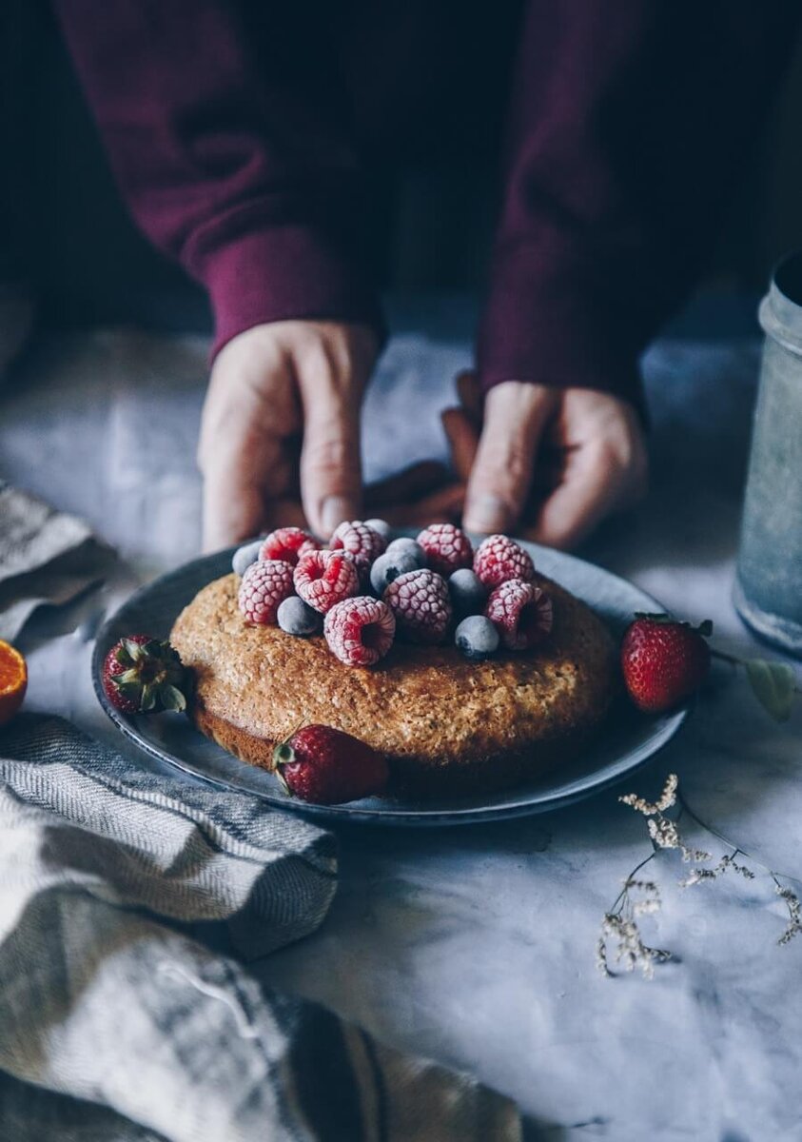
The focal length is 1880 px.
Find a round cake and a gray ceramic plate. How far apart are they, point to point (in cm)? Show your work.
Round cake: pixel (403, 695), depth: about 66.6 cm
Gray ceramic plate: pixel (522, 799), depth: about 63.7 cm
Difference across the image: about 5.2 cm
Depth difference = 66.6 - 63.7 = 2.9 cm
Straight-line distance = sqrt(difference across the image^2 + depth difference^2) = sqrt(5.2^2 + 2.9^2) = 6.0 cm
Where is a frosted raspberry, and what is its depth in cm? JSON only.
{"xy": [420, 605], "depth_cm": 67.9}
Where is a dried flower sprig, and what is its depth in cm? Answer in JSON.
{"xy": [630, 929], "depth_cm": 60.8}
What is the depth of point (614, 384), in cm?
86.2
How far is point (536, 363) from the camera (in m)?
0.857
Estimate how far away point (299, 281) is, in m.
0.868
